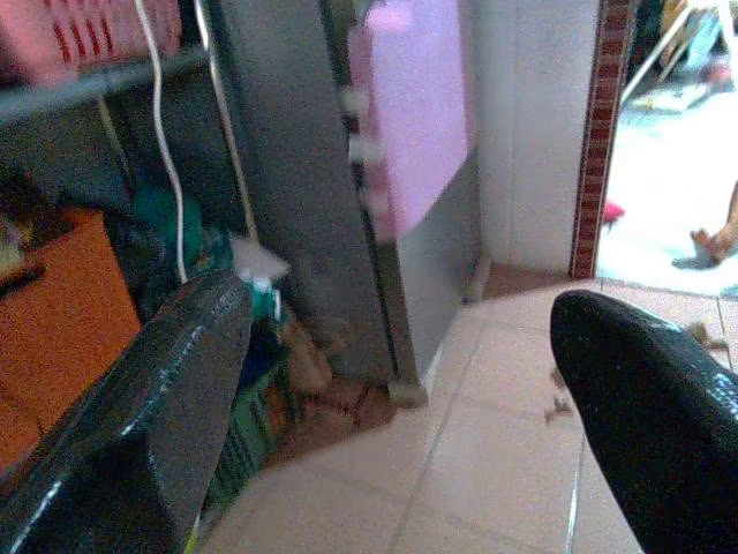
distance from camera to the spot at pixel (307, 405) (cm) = 104.9
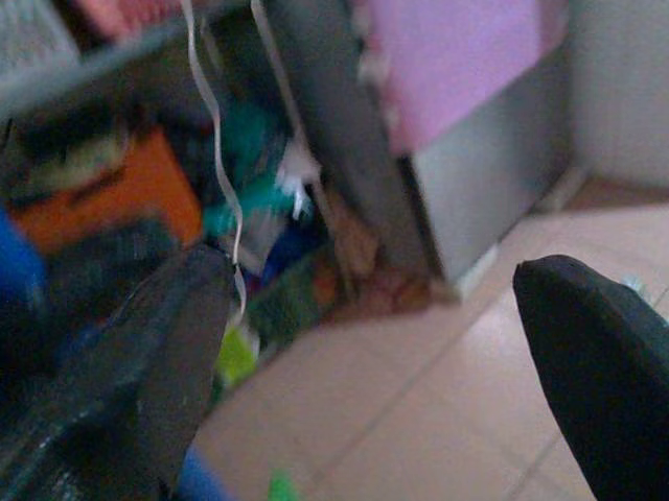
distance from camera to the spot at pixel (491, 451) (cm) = 78.3
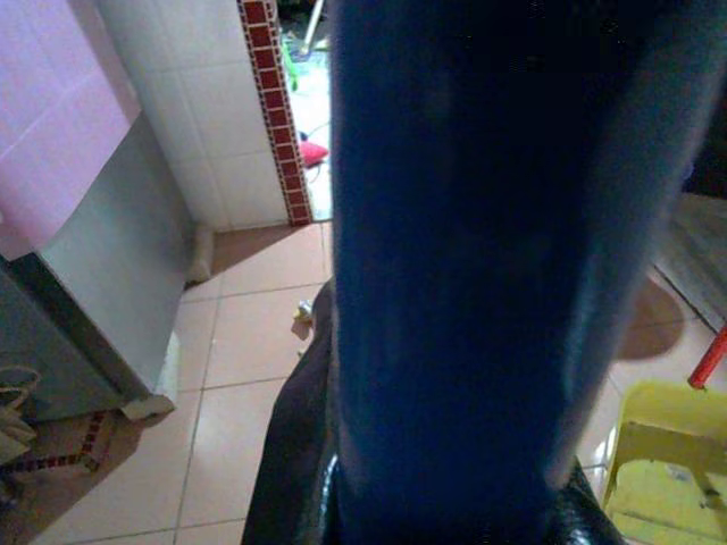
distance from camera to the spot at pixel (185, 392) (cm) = 95.6
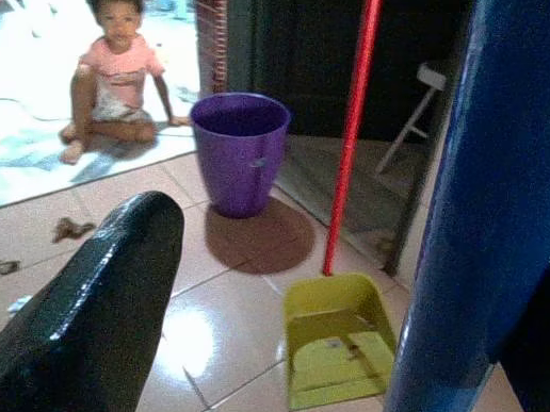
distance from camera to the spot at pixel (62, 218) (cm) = 115.7
